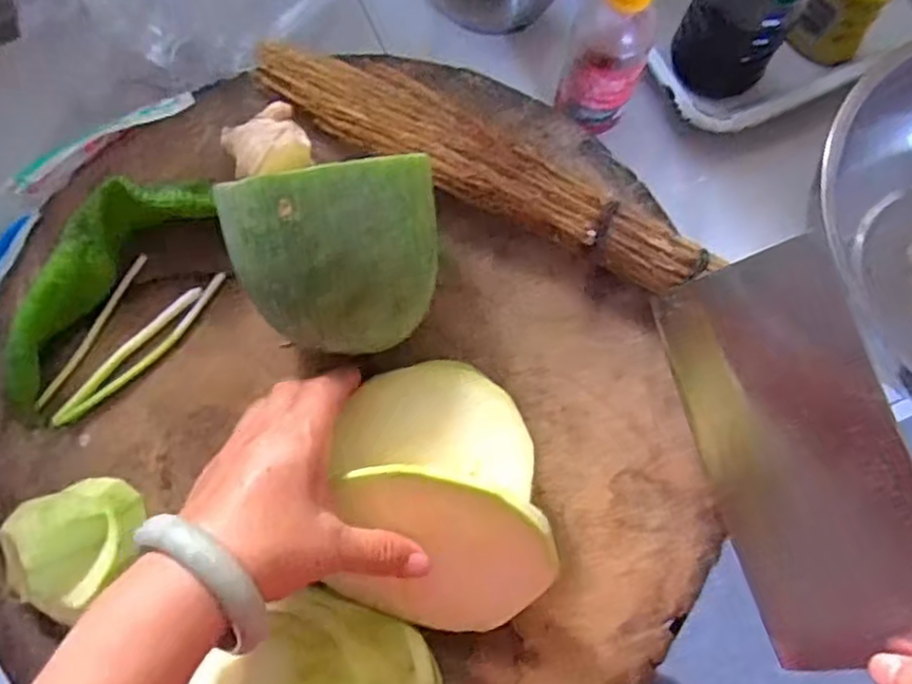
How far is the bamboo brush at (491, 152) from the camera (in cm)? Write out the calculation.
Opposite edges: (256, 51), (712, 271)
True span parallel to the image plane ~ 32.1 cm
Span in pixels = sqrt((712 - 256)**2 + (271 - 51)**2) = 506 px
Focal length ~ 740 px
Distance = focal length * true span / span in pixels = 740 * 32.1 / 506 = 46.9 cm
